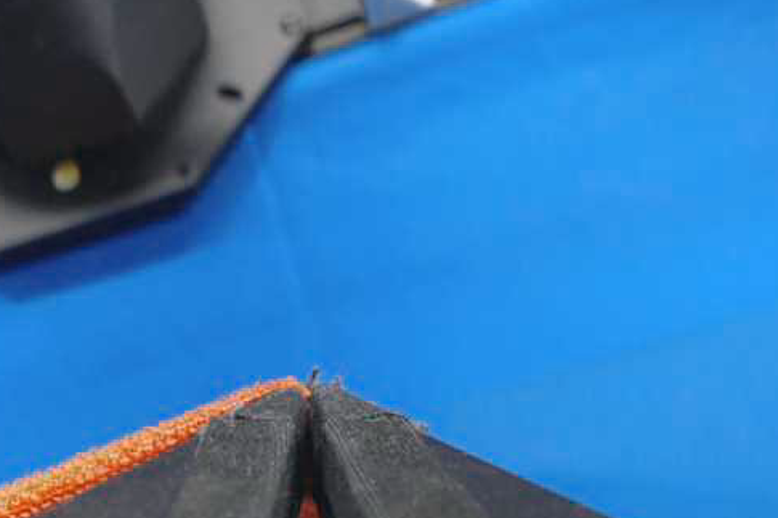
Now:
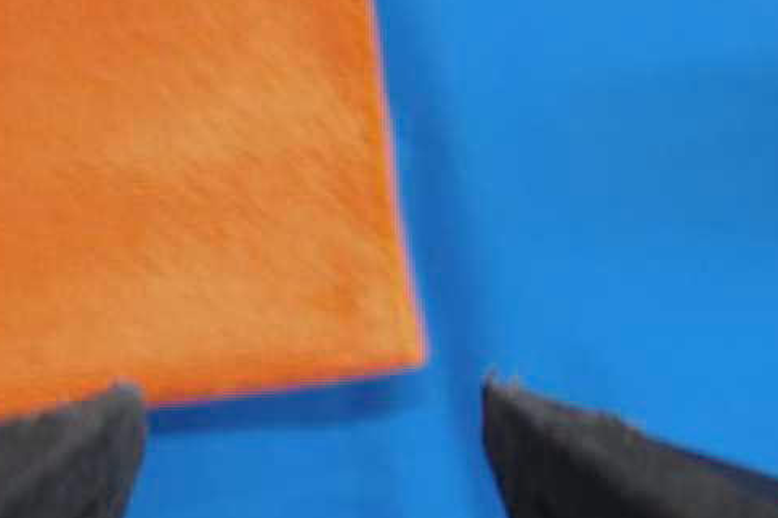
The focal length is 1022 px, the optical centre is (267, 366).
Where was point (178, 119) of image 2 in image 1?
out of view
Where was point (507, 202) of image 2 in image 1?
out of view
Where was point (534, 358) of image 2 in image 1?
out of view
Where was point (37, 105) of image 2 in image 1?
out of view
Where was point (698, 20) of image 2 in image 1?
out of view
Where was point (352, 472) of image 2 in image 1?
out of view
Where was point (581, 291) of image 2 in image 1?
out of view
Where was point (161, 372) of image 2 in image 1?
out of view
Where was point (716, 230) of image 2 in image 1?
out of view
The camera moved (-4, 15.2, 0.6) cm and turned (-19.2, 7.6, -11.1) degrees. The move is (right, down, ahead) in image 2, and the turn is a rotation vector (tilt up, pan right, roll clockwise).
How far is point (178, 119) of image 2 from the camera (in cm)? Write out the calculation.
Match in image 1: out of view, so can't triangulate
Depth by eye ≈ 28.3 cm
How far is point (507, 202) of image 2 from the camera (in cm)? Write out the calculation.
Match in image 1: out of view, so can't triangulate
Depth by eye ≈ 28.2 cm
